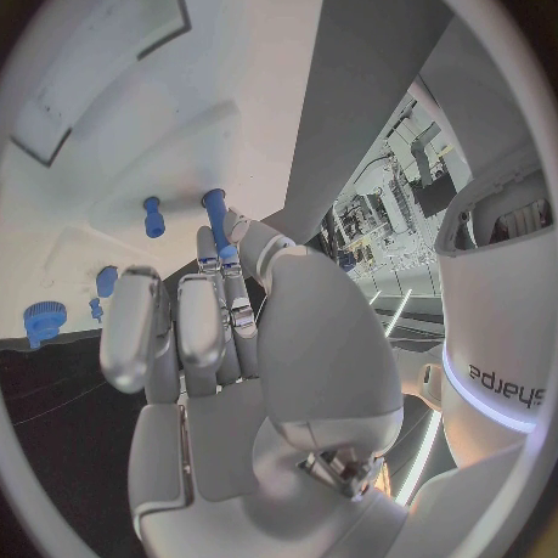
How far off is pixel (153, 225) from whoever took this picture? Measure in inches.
3.3

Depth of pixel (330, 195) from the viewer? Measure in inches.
12.2

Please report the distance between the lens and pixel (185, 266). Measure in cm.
22.5

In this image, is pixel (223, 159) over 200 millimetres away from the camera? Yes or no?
no

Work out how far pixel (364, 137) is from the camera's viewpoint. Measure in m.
0.176

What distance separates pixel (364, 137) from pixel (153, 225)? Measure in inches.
9.8

